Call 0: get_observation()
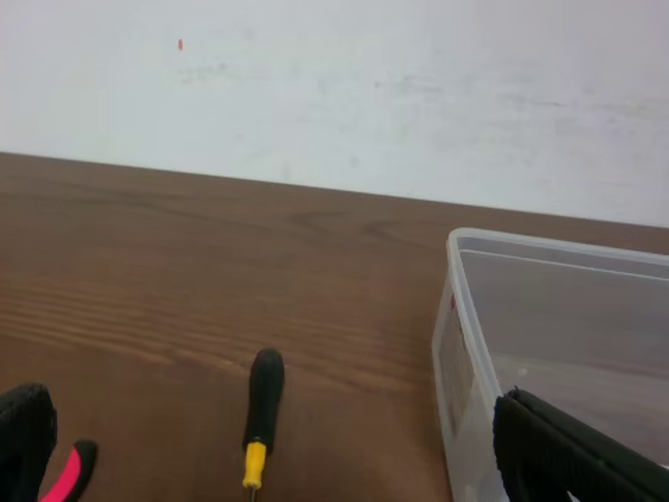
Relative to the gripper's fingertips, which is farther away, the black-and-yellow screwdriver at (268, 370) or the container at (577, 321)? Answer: container
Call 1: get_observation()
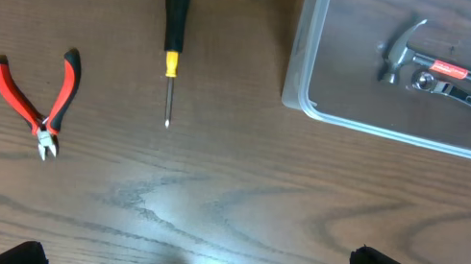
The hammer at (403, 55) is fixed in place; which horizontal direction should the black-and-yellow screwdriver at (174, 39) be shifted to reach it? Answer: right
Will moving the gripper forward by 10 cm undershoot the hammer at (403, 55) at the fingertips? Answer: yes
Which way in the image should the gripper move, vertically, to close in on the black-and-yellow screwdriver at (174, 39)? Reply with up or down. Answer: up
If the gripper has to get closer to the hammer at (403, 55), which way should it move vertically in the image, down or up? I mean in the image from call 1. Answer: up
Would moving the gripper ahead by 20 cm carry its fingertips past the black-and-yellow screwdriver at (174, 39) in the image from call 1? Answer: no
